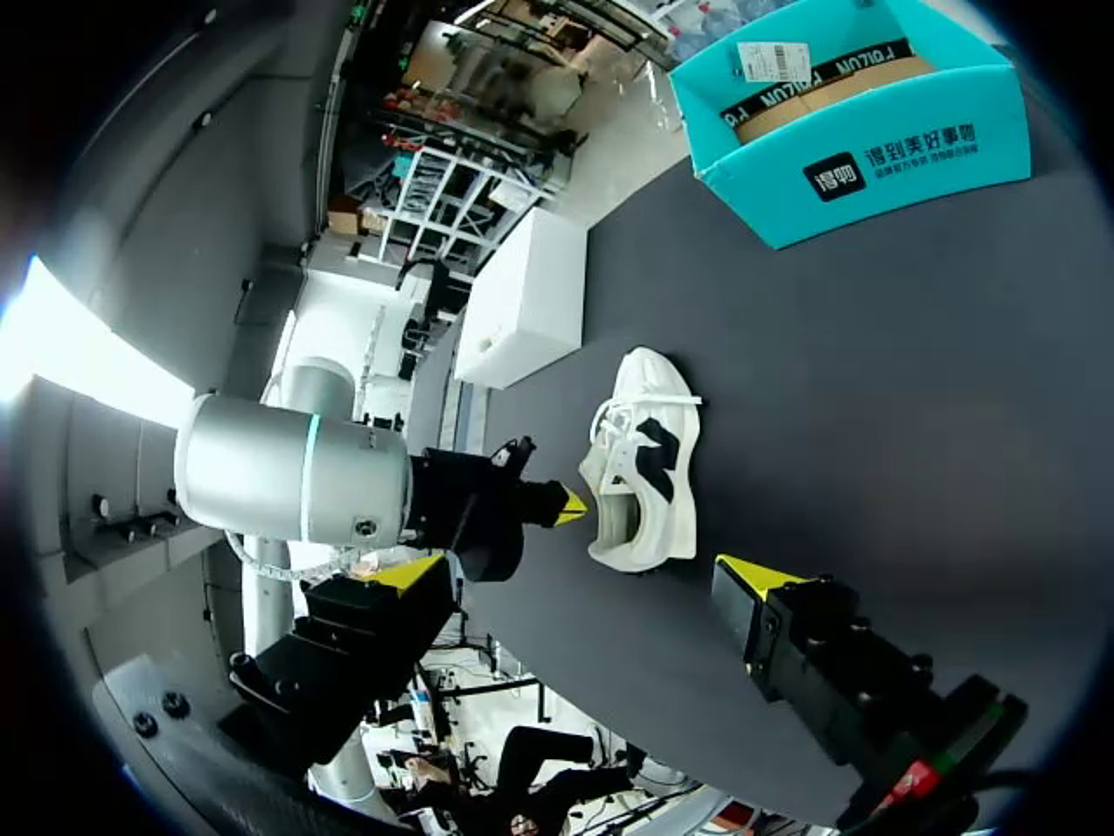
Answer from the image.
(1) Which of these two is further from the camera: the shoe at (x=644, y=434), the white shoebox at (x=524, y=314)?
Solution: I'd go with the white shoebox.
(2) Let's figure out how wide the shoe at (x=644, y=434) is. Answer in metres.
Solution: Probably around 0.127 m.
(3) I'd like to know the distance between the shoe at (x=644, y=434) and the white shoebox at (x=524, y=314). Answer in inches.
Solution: It comes to 13.3 in.
